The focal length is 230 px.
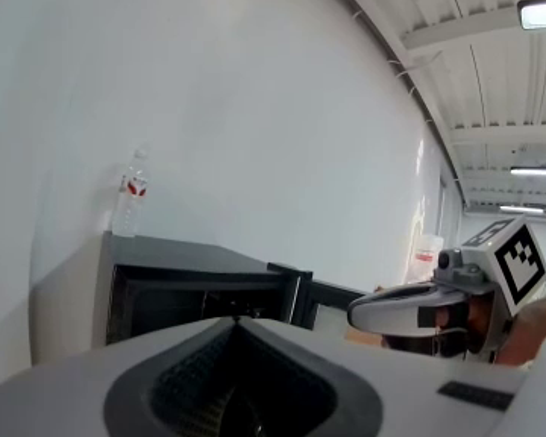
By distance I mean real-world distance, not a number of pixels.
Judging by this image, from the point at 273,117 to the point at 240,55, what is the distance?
0.28m

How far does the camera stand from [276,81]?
887mm

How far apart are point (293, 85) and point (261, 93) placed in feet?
0.69

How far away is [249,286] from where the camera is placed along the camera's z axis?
42.7 cm

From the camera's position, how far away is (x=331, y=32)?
1.16m

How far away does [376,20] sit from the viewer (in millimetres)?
1362

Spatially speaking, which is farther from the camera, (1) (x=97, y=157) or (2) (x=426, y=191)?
(2) (x=426, y=191)

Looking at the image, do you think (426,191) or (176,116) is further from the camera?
(426,191)

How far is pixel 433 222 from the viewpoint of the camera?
9.919 feet

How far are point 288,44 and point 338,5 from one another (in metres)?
0.82

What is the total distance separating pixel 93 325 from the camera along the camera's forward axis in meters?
0.50

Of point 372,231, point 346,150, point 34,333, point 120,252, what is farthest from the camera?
point 372,231

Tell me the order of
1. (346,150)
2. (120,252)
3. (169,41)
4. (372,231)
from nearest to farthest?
(120,252), (169,41), (346,150), (372,231)

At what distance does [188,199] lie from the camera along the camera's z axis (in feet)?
2.23

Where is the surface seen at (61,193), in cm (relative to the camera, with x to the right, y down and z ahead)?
(-53.1, -6.0, 42.8)

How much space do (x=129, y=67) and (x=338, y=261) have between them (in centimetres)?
132.8

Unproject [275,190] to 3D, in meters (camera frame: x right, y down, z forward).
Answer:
(0.011, -0.114, 0.928)

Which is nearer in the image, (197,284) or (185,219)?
(197,284)

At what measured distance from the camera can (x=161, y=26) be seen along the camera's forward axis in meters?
0.54

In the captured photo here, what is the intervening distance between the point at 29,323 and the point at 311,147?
1244 millimetres

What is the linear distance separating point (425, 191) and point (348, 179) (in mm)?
1929

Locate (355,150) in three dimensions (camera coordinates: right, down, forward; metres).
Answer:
(0.507, -0.401, 1.351)

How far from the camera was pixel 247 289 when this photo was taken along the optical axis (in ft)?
1.40
